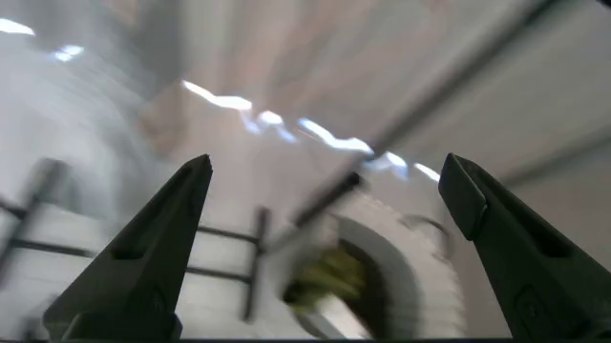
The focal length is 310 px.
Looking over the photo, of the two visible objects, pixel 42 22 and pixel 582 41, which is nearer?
pixel 582 41

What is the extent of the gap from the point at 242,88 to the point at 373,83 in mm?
535

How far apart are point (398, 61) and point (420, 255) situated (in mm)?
635

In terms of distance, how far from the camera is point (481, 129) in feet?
4.049

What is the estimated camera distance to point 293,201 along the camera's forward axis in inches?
50.79

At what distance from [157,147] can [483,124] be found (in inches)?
49.96

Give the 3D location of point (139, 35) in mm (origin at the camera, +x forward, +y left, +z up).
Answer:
(1110, 586, 490)

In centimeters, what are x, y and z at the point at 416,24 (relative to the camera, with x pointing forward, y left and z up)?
(91.3, -34.1, 43.7)

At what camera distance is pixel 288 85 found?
1.205 meters

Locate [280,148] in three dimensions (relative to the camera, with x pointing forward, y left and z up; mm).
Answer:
(1384, 98, 102)

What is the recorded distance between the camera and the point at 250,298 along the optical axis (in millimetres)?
1066

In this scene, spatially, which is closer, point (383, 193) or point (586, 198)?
point (586, 198)

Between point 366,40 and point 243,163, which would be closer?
point 366,40

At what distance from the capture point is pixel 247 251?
1.131 meters

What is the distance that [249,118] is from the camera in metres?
1.384

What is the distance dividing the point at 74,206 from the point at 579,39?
1601 millimetres

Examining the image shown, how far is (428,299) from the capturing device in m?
0.921

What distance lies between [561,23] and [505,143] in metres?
0.561

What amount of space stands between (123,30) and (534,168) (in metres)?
1.683

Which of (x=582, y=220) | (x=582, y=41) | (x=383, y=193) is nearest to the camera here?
(x=582, y=41)

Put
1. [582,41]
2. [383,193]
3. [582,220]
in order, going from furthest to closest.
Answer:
[383,193], [582,220], [582,41]

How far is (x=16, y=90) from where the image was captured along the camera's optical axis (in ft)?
3.534

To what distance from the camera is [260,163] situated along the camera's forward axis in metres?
1.312
